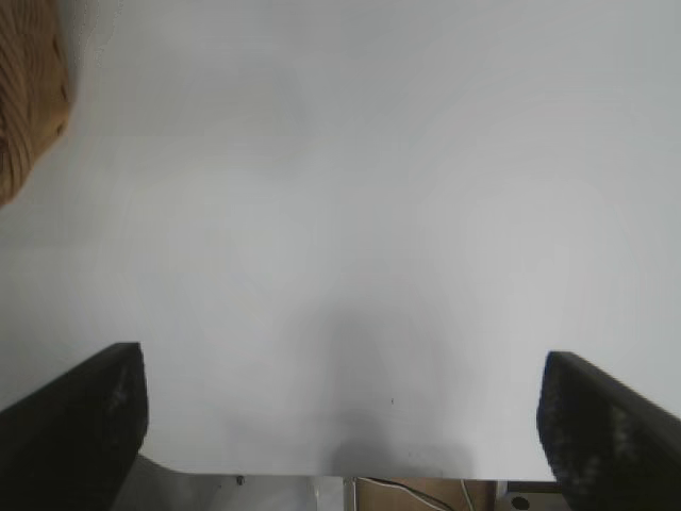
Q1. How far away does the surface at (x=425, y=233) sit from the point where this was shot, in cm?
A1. Looks like 32.9 cm.

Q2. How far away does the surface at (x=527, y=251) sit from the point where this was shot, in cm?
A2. Looks like 32.9 cm.

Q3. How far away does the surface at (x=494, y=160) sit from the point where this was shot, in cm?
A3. Looks like 31.3 cm.

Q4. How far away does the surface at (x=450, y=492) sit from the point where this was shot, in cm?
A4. Looks like 38.1 cm.

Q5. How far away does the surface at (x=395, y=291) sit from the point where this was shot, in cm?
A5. Looks like 34.0 cm.

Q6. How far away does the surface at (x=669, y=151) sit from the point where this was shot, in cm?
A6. Looks like 31.0 cm.

